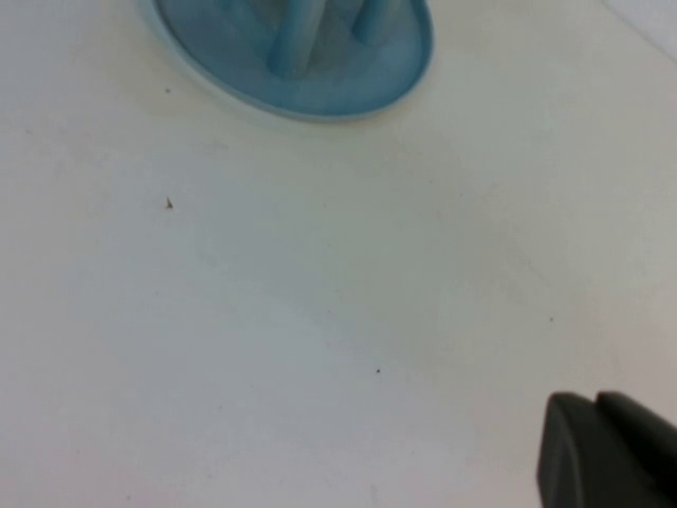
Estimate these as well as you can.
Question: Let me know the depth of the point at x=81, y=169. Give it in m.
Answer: 0.329m

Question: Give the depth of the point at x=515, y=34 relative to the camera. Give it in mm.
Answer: 483mm

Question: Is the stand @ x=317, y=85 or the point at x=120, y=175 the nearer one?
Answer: the point at x=120, y=175

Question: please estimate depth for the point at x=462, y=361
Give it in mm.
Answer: 354mm

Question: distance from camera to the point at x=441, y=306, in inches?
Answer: 14.4in

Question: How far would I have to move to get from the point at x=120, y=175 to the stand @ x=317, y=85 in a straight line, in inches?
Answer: 5.4in

